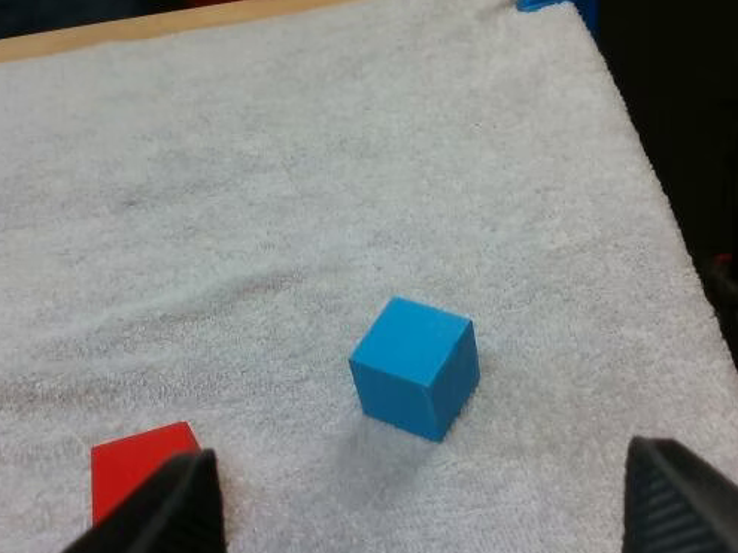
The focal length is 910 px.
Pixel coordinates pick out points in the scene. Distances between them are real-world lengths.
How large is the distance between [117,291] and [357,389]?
16.2 centimetres

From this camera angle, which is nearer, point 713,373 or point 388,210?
point 713,373

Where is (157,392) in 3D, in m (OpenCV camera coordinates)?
(-0.100, 0.055, 0.427)

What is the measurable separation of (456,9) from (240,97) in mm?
167

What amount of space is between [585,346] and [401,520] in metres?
0.120

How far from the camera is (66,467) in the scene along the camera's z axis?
1.322ft

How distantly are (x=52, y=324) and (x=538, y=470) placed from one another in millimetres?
259

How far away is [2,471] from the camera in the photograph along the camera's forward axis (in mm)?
405

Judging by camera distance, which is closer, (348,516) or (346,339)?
(348,516)

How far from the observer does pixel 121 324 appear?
0.463m

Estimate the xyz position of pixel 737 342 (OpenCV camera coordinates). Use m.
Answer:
(0.388, 0.069, 0.958)

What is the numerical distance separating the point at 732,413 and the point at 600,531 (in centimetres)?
8.1

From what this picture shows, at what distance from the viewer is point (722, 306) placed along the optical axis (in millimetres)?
957

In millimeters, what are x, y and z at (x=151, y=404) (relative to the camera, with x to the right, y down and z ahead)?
(-102, 60, 423)

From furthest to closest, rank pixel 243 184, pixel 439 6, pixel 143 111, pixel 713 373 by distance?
pixel 439 6 → pixel 143 111 → pixel 243 184 → pixel 713 373

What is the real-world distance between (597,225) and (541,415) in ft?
0.412

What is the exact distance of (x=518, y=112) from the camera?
1.802 ft

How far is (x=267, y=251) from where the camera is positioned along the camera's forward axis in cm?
49.0

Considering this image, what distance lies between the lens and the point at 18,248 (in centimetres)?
51.8

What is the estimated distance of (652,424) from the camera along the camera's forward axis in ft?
1.240

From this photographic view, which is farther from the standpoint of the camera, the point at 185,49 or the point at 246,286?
the point at 185,49

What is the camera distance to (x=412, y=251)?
47.5 cm

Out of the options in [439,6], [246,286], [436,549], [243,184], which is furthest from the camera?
[439,6]
